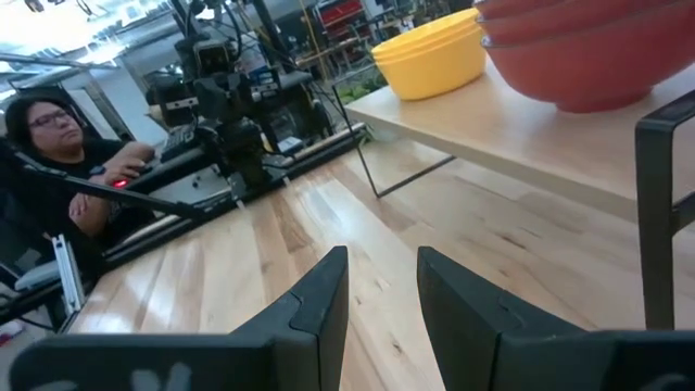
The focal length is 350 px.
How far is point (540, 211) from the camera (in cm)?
37.8
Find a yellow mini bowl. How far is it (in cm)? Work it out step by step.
Position in the image: (428, 74)
Edges: (430, 49), (444, 91)
Apparent size = sqrt((444 - 430)^2 + (91 - 49)^2) = 44 px
Actual size: about 4.3 cm
Depth = focal length * actual size / apparent size = 350 * 4.3 / 44 = 34.2 cm
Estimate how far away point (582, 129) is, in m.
0.189
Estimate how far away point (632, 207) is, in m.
0.137
